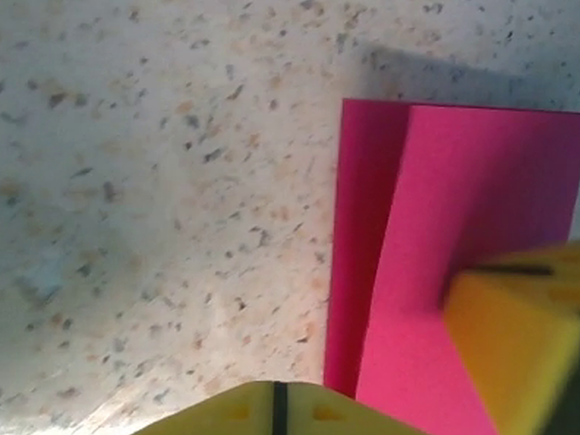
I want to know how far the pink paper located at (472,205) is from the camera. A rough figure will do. 15 cm.
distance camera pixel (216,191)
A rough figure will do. 12 cm.
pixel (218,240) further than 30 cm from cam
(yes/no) No.
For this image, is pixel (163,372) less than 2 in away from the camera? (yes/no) No.
